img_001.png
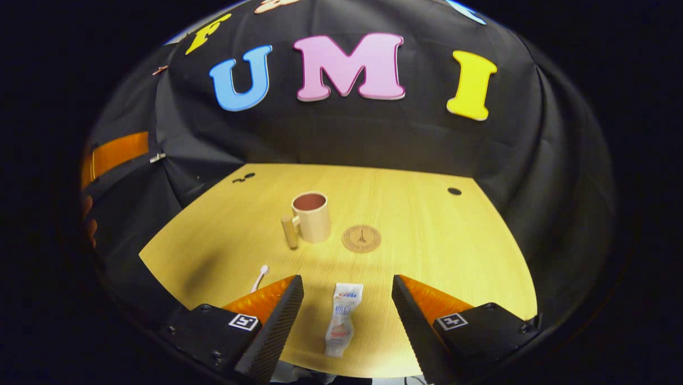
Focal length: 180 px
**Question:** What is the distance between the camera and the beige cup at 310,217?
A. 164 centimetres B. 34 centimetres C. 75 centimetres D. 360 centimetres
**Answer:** B. 34 centimetres

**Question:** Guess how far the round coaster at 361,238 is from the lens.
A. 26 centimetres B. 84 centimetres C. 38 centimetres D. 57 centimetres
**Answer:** C. 38 centimetres

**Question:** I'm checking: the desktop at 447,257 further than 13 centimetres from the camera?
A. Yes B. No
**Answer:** A. Yes

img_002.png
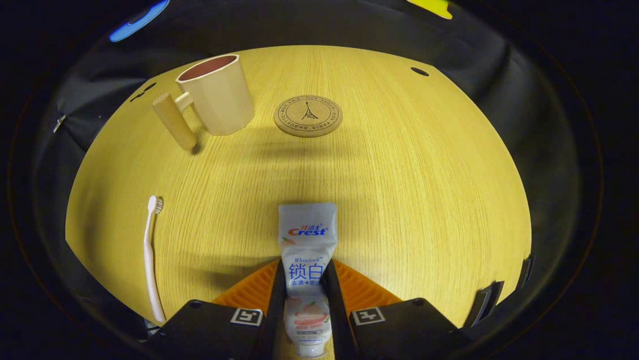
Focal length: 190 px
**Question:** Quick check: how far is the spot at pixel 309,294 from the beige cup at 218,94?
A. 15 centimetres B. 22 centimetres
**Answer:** B. 22 centimetres

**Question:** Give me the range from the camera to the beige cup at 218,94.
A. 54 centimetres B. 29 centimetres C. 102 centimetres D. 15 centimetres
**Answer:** D. 15 centimetres

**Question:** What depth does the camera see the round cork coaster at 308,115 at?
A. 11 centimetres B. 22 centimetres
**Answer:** B. 22 centimetres

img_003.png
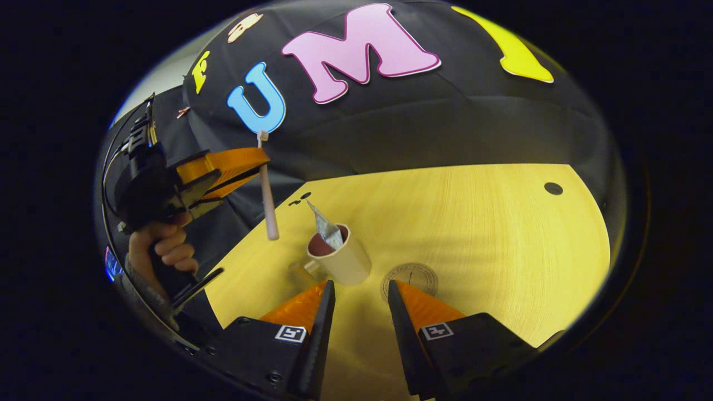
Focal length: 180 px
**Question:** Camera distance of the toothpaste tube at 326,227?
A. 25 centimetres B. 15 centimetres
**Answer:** A. 25 centimetres

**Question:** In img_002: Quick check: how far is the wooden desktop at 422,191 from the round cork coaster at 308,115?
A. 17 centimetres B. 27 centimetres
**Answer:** A. 17 centimetres

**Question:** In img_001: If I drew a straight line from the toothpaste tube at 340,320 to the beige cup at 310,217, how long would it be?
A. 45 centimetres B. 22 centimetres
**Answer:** B. 22 centimetres

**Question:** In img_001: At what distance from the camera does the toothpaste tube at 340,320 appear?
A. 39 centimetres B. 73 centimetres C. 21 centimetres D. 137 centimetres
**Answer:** C. 21 centimetres

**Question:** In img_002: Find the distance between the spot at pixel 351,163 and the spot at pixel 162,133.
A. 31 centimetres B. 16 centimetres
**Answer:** A. 31 centimetres

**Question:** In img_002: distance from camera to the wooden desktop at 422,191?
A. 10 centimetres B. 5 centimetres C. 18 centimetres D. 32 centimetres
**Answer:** C. 18 centimetres

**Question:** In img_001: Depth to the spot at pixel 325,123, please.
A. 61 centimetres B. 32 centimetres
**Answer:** A. 61 centimetres

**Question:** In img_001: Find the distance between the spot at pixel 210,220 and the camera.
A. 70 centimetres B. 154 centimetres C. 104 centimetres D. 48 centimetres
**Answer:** D. 48 centimetres

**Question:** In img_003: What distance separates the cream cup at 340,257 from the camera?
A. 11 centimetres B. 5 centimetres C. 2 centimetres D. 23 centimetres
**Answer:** D. 23 centimetres

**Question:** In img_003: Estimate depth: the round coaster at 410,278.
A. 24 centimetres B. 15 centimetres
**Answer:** A. 24 centimetres

